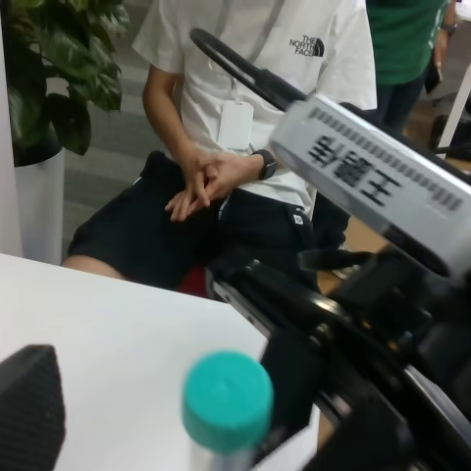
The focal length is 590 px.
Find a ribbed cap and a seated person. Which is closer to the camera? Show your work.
Ribbed cap: pixel (228, 400), depth ≈ 13.6 cm
Seated person: pixel (239, 117), depth ≈ 108.5 cm
Compare the depths: 13.6 < 108.5
Answer: ribbed cap
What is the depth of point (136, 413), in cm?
51.8
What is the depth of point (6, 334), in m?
0.573
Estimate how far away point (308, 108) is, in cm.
21.0
